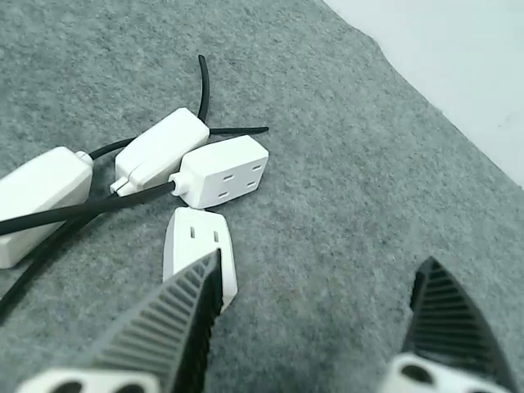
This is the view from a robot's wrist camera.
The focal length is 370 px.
From this photo, how wide is the three-way socket near (x=223, y=169)?

approximately 1.3 inches

Actual length of the three-way socket near (x=223, y=169), please.

approximately 2.1 inches

